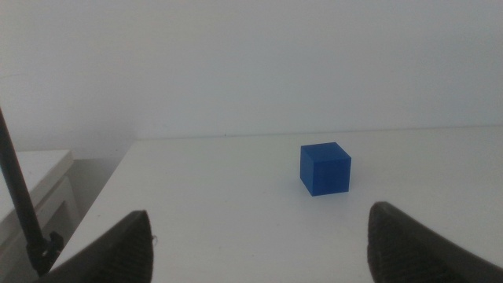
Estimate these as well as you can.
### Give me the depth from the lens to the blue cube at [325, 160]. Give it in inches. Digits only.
17.5

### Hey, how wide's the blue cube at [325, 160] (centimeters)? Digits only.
6.7

